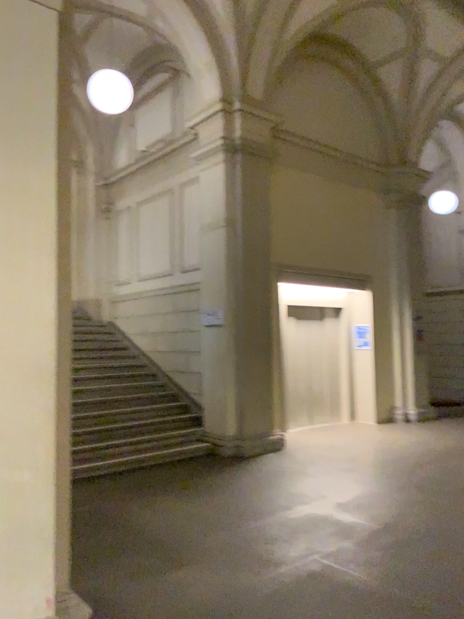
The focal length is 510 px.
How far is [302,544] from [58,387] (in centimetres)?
235

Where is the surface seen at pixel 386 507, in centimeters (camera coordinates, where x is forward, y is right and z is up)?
(451, 135, -176)

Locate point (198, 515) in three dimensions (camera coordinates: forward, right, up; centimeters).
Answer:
(434, -29, -176)

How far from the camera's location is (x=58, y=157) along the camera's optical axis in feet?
8.02

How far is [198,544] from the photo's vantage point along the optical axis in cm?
376

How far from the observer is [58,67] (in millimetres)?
2490

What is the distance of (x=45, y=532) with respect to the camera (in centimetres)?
232

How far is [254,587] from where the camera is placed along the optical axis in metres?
3.09

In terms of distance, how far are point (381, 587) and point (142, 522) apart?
6.46 feet

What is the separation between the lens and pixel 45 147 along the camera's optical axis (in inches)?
95.0

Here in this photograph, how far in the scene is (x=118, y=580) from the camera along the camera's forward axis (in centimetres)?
320

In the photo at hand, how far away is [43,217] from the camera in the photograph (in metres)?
2.38

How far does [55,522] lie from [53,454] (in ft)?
1.03

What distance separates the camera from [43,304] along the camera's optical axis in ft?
7.73

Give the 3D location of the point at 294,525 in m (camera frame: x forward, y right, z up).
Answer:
(4.13, 0.50, -1.75)
